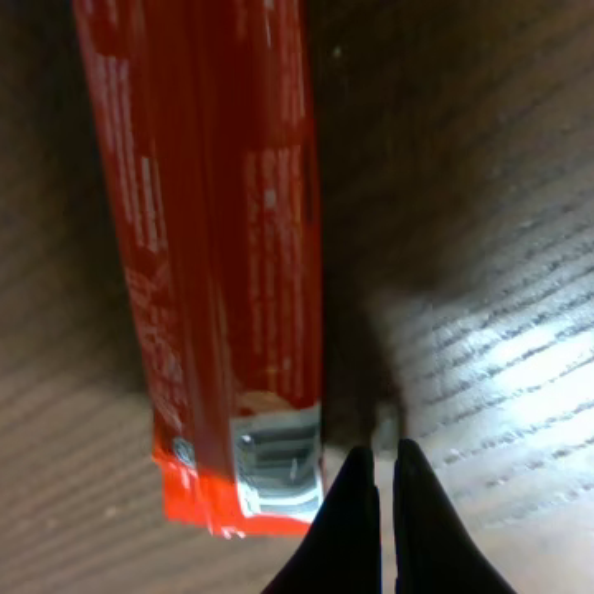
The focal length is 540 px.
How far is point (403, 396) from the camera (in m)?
0.096
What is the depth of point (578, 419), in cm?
9.7
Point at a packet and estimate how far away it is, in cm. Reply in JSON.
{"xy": [198, 81], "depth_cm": 6.1}
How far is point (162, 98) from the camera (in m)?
0.062
